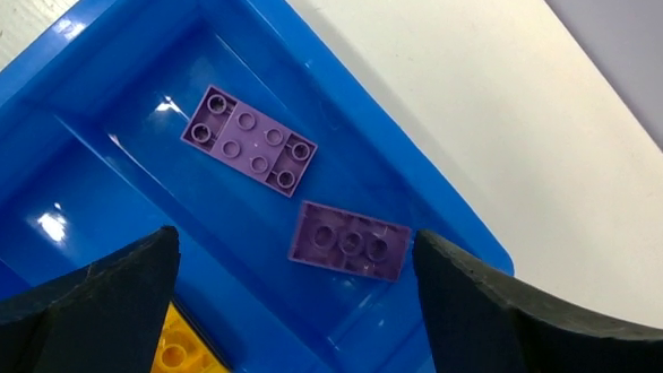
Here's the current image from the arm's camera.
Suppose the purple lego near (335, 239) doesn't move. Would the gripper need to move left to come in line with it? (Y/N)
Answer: N
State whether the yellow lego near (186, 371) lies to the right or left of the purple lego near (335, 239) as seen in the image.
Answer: left
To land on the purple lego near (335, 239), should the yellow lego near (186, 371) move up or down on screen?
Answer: up
